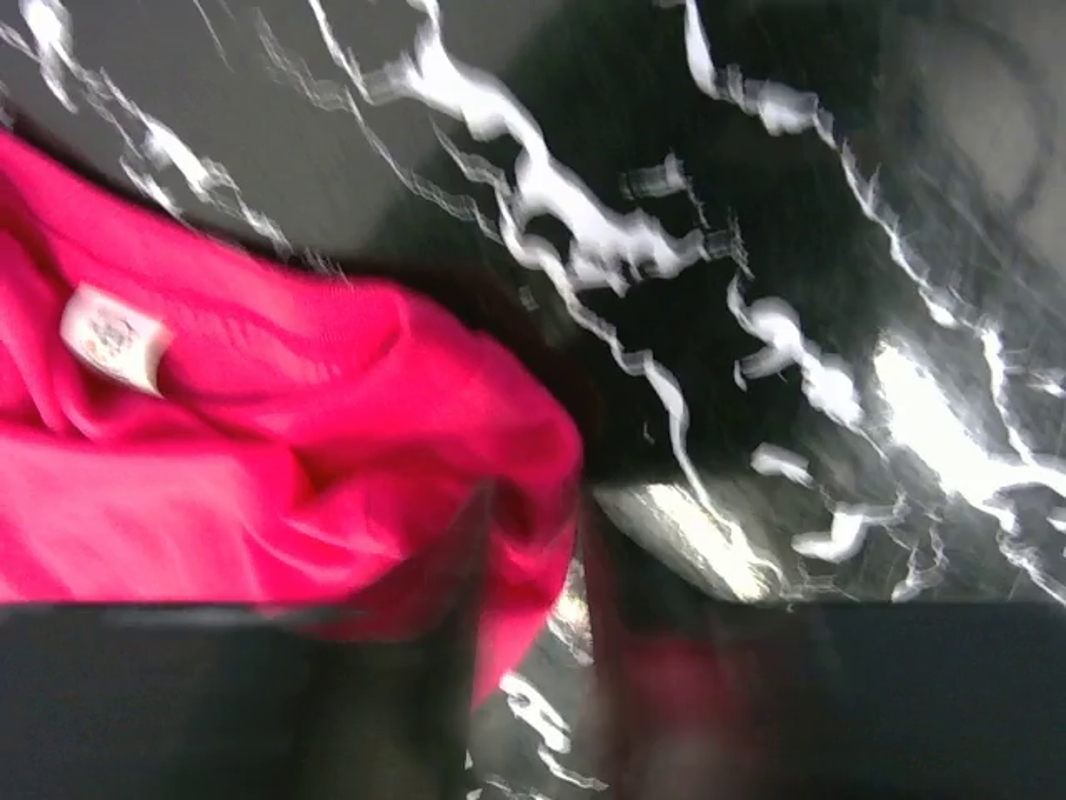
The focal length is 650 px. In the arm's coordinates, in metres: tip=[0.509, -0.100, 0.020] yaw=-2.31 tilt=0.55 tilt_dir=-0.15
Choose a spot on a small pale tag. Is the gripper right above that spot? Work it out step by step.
Small pale tag: at (112, 337)
Going straight down, the gripper lands at: (531, 492)
Gap right in the image ≈ -0.110 m
Gap up in the image ≈ 0.028 m
Image right, in the arm's axes = (cos(yaw), sin(yaw)) = (cos(-2.31), sin(-2.31)) = (-0.674, -0.739)
Image up, in the arm's axes = (-sin(yaw), cos(yaw)) = (0.739, -0.674)
Move = gap right × image right + gap up × image up = -0.110 × (-0.674, -0.739) + 0.028 × (0.739, -0.674) = (0.095, 0.062) m
Goal = tip + move = (0.509, -0.100) + (0.095, 0.062) = (0.604, -0.038) m
Length of the move = √(0.095² + 0.062²) = 0.113 m
Lined up (within 0.02 m)? 0.113 ≥ 0.02, so no
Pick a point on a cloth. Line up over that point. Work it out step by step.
Cloth: at (327, 417)
Going straight down, the gripper lands at: (531, 492)
Gap right in the image ≈ -0.049 m
Gap up in the image ≈ 0.014 m
Image right, in the arm's axes = (cos(yaw), sin(yaw)) = (cos(-2.31), sin(-2.31)) = (-0.674, -0.739)
Image up, in the arm's axes = (-sin(yaw), cos(yaw)) = (0.739, -0.674)
Move = gap right × image right + gap up × image up = -0.049 × (-0.674, -0.739) + 0.014 × (0.739, -0.674) = (0.043, 0.027) m
Goal = tip + move = (0.509, -0.100) + (0.043, 0.027) = (0.552, -0.073) m
Length of the move = √(0.043² + 0.027²) = 0.051 m
Lined up to begin with (within 0.02 m)? 0.051 ≥ 0.02, so no
